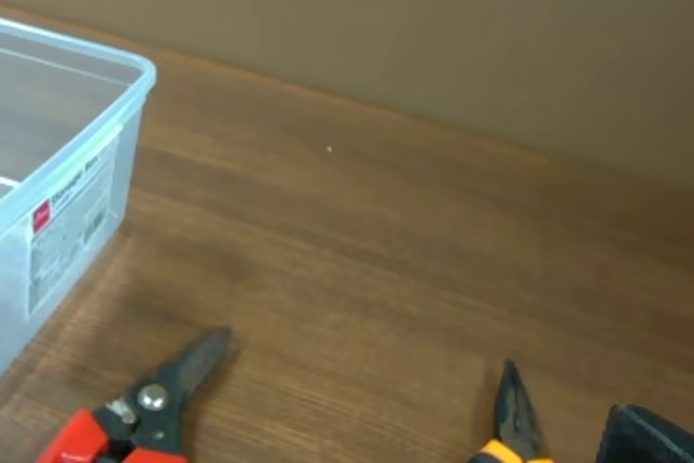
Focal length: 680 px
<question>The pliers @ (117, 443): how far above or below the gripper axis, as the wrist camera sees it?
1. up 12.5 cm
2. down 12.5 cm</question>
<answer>2</answer>
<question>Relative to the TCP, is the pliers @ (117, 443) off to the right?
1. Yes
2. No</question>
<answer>2</answer>
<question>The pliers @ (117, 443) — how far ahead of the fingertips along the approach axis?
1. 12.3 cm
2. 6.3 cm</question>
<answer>1</answer>
